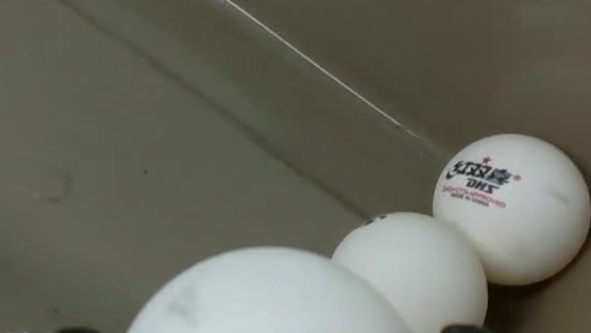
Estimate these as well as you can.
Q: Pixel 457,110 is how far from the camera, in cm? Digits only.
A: 28.2
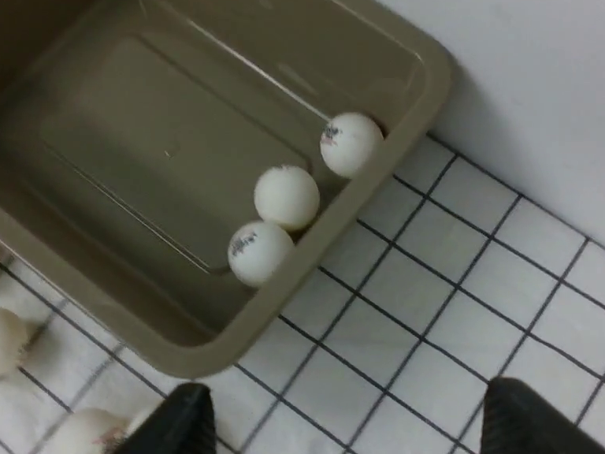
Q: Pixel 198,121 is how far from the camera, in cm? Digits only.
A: 48.7
